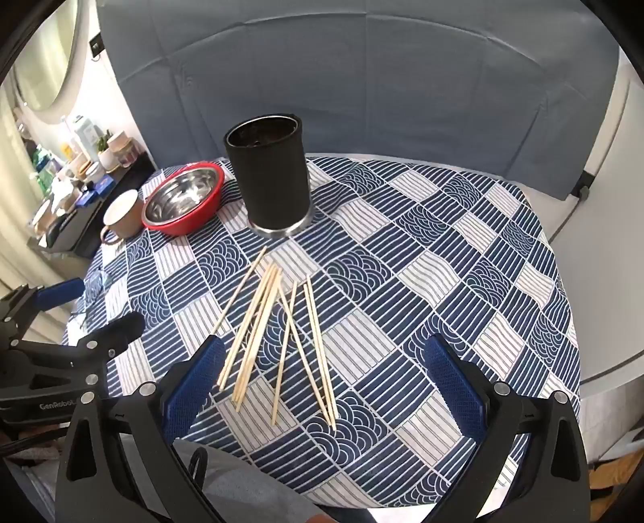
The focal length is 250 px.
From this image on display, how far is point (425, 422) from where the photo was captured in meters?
0.232

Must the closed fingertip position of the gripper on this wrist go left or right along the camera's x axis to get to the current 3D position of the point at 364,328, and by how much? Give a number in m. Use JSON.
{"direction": "right", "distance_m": 0.054}

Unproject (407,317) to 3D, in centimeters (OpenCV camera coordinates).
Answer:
(11.4, 6.6, 30.7)

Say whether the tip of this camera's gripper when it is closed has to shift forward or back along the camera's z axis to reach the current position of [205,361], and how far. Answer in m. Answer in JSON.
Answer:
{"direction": "back", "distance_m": 0.041}

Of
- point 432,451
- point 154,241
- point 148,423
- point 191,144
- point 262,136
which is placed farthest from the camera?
point 191,144

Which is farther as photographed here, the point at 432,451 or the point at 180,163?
the point at 180,163

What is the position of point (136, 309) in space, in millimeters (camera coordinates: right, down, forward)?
(-311, 72, 330)

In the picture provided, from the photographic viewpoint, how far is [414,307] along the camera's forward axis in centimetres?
31.3

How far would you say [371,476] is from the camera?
20.2 cm

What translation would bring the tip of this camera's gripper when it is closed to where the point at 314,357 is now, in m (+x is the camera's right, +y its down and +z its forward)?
(-0.009, 0.073, 0.160)

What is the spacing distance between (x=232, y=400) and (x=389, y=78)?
1.827ft

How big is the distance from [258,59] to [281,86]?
0.245 ft

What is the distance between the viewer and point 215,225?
0.420 meters

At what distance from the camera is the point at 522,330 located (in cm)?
27.4

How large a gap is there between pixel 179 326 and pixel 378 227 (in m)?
0.348

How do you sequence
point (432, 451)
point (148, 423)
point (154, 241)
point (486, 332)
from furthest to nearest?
point (154, 241), point (486, 332), point (432, 451), point (148, 423)

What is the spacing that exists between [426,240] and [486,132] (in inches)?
11.50

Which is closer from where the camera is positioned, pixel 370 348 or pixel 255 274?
pixel 370 348

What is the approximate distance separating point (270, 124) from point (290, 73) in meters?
0.153

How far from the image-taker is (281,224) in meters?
0.371

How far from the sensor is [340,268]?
354mm

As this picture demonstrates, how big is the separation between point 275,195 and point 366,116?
266 millimetres

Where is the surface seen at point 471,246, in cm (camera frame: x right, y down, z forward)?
(25.5, -3.6, 36.3)

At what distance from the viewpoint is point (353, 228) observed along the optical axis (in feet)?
1.297

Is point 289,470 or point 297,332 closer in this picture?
point 289,470

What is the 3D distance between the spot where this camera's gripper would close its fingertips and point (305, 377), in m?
0.174

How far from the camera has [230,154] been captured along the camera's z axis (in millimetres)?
282
